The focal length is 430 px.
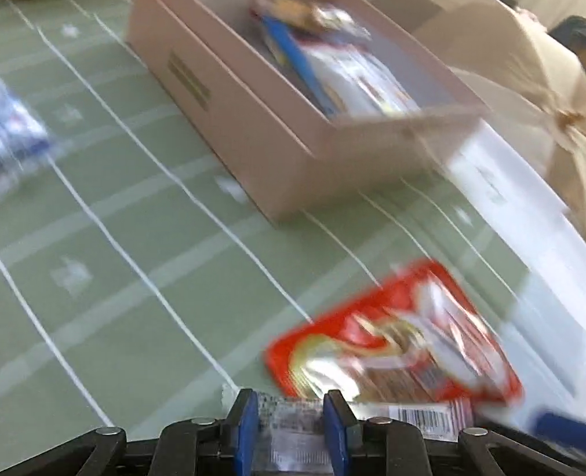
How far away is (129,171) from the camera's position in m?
0.212

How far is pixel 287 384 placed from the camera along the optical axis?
0.168 meters

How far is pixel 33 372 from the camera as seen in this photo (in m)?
0.134

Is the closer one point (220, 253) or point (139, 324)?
point (139, 324)

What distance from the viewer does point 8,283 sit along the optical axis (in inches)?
5.91

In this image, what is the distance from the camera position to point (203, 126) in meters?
0.243

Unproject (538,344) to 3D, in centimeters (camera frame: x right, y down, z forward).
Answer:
(17.4, 7.0, 26.4)

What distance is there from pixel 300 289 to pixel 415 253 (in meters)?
0.089

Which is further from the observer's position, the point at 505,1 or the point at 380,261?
the point at 505,1

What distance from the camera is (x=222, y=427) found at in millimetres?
100

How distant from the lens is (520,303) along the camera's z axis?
281mm

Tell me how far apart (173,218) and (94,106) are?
0.097 m

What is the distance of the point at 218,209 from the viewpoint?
0.715 ft

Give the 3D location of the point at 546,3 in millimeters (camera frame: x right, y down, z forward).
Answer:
(2556, -2521, 3423)

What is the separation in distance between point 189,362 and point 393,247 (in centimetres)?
14.1

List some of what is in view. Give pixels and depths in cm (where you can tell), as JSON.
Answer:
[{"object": "open pink box", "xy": [287, 107], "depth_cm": 19.4}, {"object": "small clear-wrapped snack", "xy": [289, 434]}, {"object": "barcode label", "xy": [420, 418]}, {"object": "red packet", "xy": [397, 343], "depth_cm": 18.9}]

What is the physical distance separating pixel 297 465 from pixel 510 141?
1.677 feet

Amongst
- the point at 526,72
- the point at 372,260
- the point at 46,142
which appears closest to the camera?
the point at 46,142
